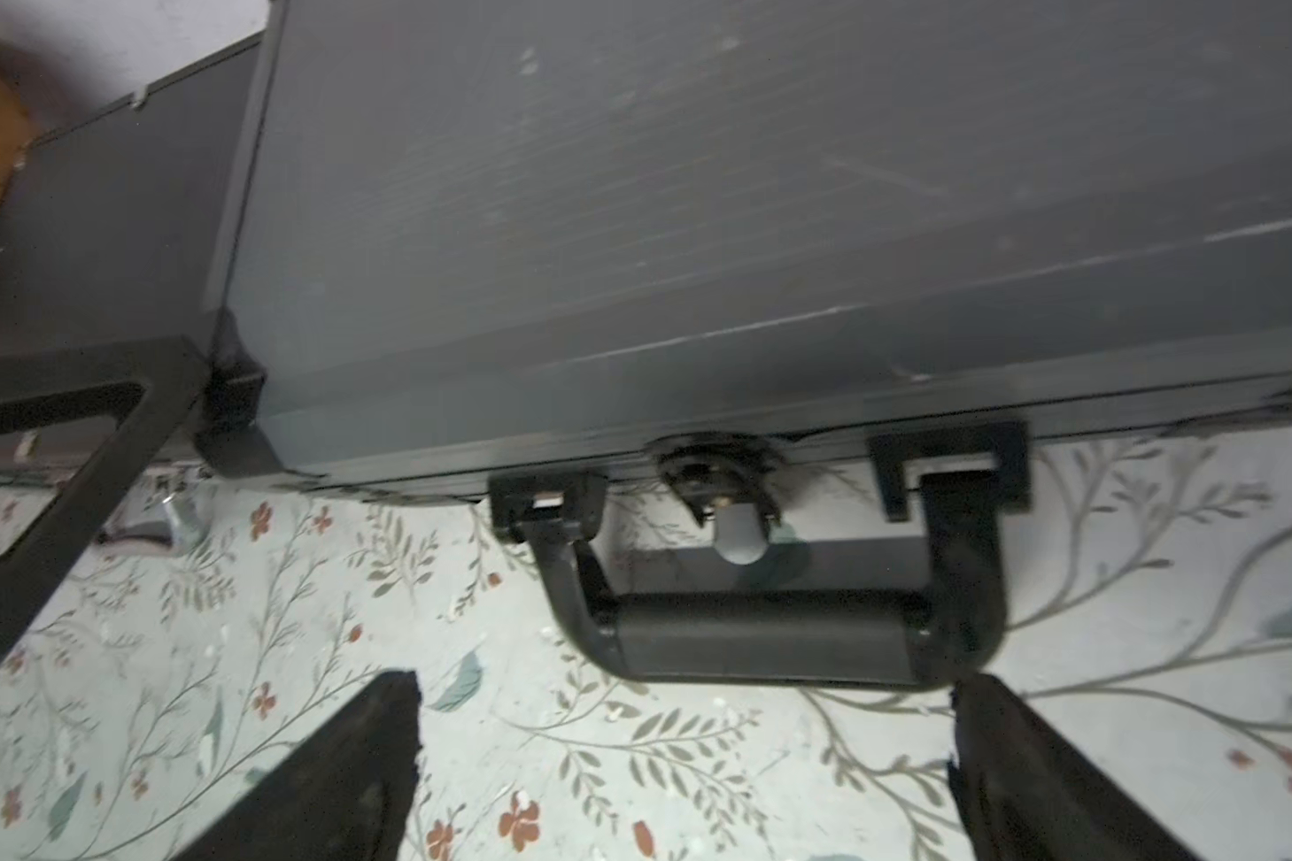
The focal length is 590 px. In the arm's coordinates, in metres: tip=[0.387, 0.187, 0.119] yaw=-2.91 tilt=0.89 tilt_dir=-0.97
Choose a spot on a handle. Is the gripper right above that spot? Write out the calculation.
Handle: pixel (920, 639)
Going straight down, the gripper lands at: (811, 666)
Gap right in the image ≈ 0.029 m
Gap up in the image ≈ 0.007 m
Image right, in the arm's axes = (cos(yaw), sin(yaw)) = (cos(-2.91), sin(-2.91)) = (-0.973, -0.230)
Image up, in the arm's axes = (-sin(yaw), cos(yaw)) = (0.230, -0.973)
Move = gap right × image right + gap up × image up = 0.029 × (-0.973, -0.230) + 0.007 × (0.230, -0.973) = (-0.027, -0.013) m
Target = tip + move = (0.387, 0.187) + (-0.027, -0.013) = (0.360, 0.174) m
Length of the move = √((-0.027)² + (-0.013)²) = 0.030 m
Lined up (within 0.02 m)? 0.030 ≥ 0.02, so no
